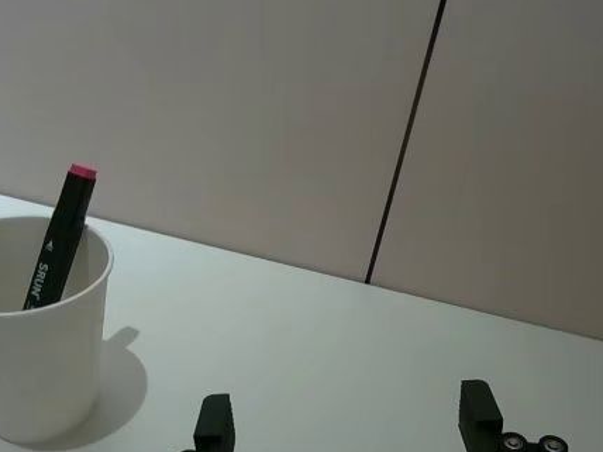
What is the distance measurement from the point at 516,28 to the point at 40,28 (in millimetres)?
367

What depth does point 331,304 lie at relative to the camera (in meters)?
0.489

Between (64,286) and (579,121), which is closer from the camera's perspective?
(64,286)

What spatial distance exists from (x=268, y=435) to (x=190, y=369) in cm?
7.7

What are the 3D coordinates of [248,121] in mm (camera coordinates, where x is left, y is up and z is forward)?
(43, 86, 463)

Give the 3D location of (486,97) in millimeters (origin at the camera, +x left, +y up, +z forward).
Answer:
(-139, 96, 411)

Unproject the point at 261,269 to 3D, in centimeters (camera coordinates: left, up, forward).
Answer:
(3.6, -4.1, 51.6)

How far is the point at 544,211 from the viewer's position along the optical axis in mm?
449

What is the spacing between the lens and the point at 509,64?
0.396m

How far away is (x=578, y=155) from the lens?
1.374ft

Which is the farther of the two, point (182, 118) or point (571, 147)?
point (182, 118)

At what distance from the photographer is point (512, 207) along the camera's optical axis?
0.453 meters

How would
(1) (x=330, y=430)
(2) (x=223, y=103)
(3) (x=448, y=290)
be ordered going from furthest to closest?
(3) (x=448, y=290)
(2) (x=223, y=103)
(1) (x=330, y=430)

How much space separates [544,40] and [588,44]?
30 mm

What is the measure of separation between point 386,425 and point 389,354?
2.77 inches

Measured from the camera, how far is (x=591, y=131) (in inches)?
16.03

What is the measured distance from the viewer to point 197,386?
0.391 meters

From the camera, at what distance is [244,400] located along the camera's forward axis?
1.274 ft

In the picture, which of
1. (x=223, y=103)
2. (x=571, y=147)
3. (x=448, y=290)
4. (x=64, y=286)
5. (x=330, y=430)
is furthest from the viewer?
(x=448, y=290)

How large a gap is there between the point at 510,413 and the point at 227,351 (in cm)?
22.3

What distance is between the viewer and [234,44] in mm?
432

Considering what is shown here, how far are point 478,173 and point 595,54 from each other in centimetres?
11.9
